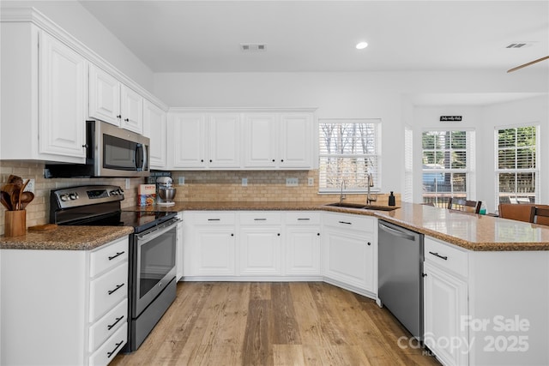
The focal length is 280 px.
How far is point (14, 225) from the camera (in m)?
1.64
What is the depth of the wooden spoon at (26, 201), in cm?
170.1
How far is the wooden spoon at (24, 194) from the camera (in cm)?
166.7
